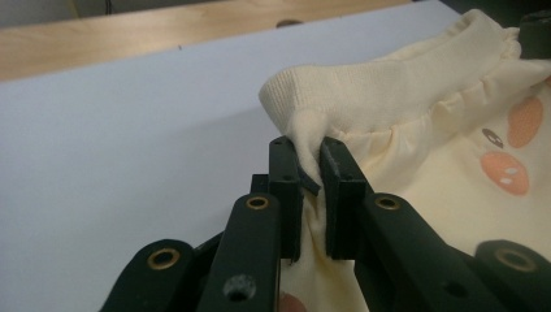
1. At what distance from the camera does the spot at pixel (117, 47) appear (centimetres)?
27.2
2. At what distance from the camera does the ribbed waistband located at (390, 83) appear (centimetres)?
13.7
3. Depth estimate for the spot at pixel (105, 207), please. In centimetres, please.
16.4
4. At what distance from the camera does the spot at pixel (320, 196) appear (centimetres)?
9.4
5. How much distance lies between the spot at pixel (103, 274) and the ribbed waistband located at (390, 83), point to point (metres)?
0.174
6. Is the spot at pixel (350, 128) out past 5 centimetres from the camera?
yep
